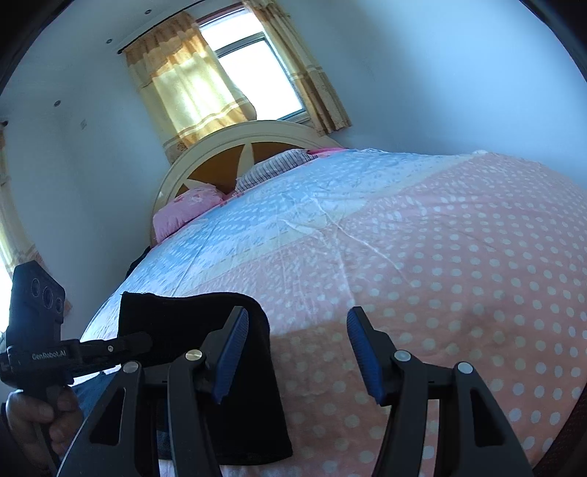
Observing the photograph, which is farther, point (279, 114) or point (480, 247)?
point (279, 114)

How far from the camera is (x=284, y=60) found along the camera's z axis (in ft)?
4.412

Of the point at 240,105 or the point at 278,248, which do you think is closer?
the point at 278,248

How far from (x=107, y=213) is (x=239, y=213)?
189.4cm

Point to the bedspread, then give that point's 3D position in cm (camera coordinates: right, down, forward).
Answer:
(422,279), at (11.5, 2.4, 17.9)

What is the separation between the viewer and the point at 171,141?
1.542m

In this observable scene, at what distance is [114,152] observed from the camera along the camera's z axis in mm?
1497

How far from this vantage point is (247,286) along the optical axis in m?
0.320

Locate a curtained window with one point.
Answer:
(250, 77)

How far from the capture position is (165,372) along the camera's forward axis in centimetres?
6.3

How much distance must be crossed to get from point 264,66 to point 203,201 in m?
1.323

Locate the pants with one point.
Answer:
(206, 330)

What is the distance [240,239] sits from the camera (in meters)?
0.541

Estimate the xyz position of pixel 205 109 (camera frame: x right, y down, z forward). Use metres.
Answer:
(-0.722, -1.175, 1.495)

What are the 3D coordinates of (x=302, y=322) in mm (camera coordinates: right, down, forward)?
(9, 66, 209)

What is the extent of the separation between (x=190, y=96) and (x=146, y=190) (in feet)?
3.019

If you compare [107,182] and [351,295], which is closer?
[351,295]

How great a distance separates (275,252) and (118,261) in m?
2.340

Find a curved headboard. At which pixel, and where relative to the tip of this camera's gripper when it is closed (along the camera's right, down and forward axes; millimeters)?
(242,143), offset (-393, -881, 1463)

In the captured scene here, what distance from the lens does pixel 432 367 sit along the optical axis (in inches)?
2.62

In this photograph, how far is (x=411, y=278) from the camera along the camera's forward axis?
0.615 ft
